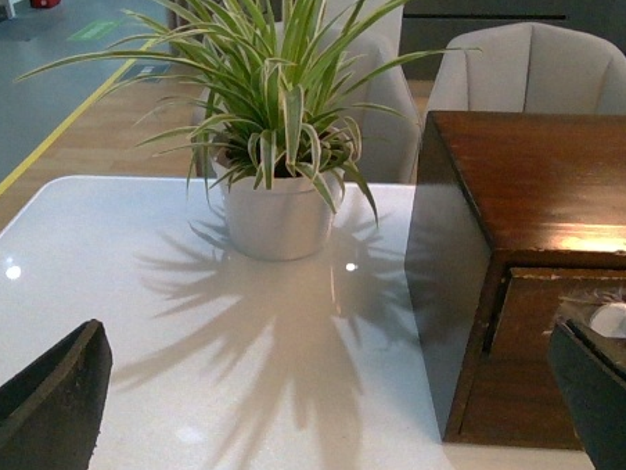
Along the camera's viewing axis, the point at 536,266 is 38.3 cm out.
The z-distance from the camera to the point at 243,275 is 68.7 cm.
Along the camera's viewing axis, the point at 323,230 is 72.1 cm out.
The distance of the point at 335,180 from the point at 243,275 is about 16.6 cm.
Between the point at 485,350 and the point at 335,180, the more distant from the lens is the point at 335,180.
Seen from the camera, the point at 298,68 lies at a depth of 60.6 cm.
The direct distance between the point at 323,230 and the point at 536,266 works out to 36.5 cm.
